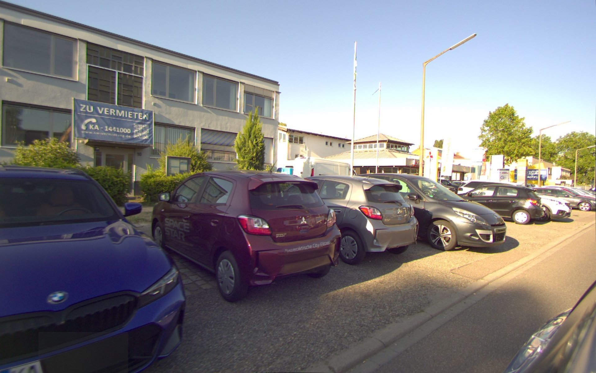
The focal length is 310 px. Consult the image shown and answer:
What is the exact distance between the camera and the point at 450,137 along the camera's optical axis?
28.9m

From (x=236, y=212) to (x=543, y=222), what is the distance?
46.2ft

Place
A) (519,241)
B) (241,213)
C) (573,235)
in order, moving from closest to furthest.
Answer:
(241,213)
(519,241)
(573,235)

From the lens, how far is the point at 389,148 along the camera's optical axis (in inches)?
1555

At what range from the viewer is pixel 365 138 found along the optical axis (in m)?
43.2

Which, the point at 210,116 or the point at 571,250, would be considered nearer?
the point at 571,250

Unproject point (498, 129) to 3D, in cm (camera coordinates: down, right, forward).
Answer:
(-876, 3488, 5265)

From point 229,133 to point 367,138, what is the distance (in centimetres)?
2754

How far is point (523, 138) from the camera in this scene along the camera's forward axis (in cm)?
5123

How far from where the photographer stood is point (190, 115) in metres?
17.6

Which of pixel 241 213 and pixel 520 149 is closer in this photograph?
pixel 241 213

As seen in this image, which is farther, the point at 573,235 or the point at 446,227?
the point at 573,235

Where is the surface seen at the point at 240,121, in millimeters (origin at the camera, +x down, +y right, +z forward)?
(-3803, -3424, 19696)

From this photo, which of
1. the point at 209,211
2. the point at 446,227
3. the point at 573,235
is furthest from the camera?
the point at 573,235

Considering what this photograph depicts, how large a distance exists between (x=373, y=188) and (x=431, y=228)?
8.37 ft

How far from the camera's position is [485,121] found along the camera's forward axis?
54014 millimetres

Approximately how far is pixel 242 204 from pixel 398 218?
9.86ft

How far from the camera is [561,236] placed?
9.44 meters

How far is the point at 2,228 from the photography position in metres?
2.36

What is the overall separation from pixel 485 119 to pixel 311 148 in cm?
3231

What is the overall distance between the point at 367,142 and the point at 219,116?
28.2 meters

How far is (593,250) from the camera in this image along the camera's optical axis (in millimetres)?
7440

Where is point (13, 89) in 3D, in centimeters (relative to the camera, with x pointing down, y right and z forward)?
(-372, -1160, 1272)
